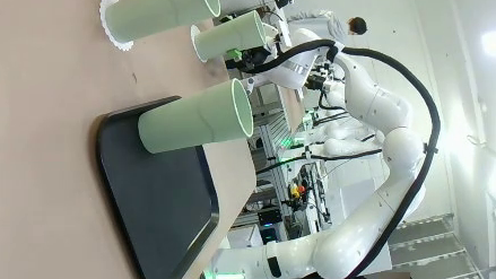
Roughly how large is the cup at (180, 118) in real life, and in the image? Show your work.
Physical size ≈ 17.3 cm
Opposite edges: (138, 126), (250, 106)
Apparent size = √((250 − 138)² + (126 − 106)²) = 114 px
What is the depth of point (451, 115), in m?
4.410
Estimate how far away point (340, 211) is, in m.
2.655
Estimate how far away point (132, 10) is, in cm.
54.1
